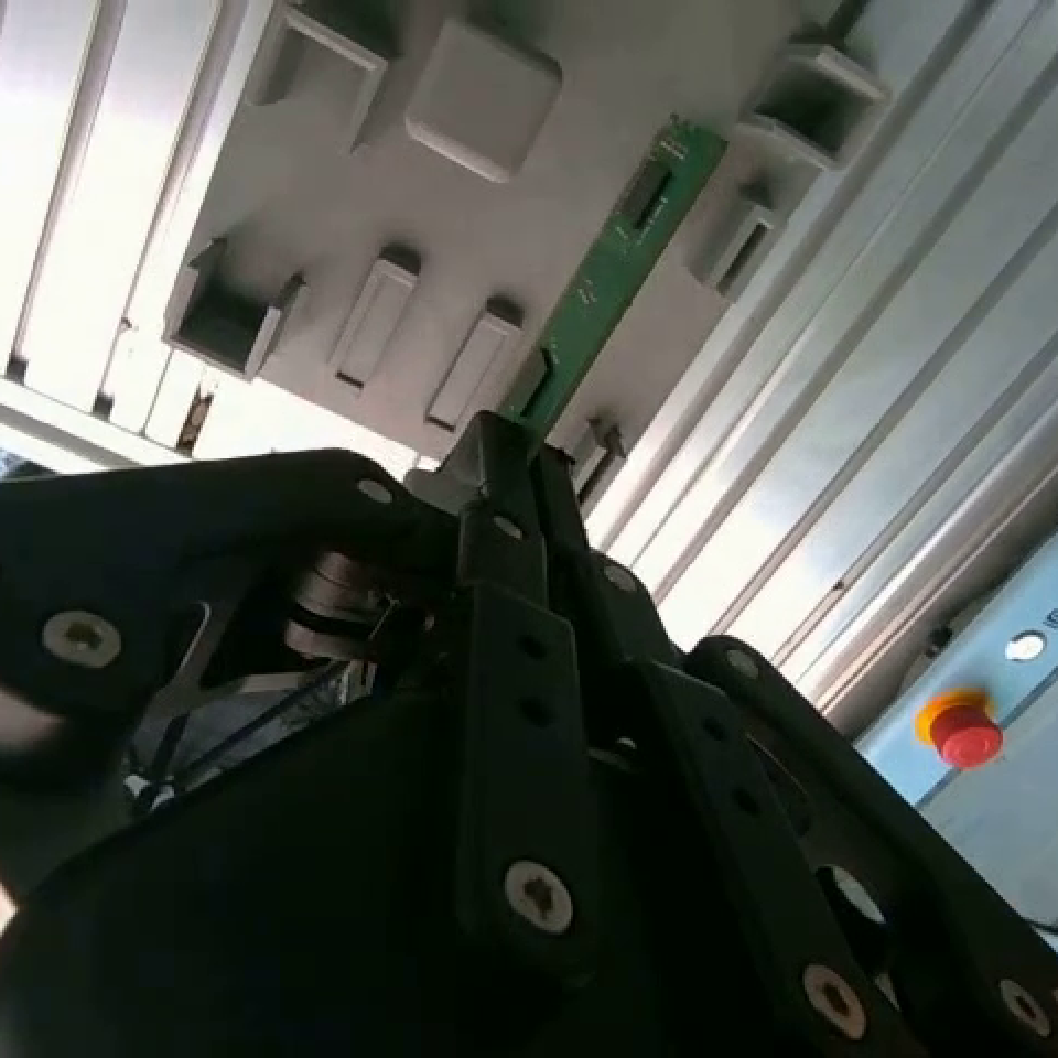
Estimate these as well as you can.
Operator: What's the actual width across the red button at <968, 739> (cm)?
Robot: 2.8 cm.
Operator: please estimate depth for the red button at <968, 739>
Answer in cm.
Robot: 40.3 cm.
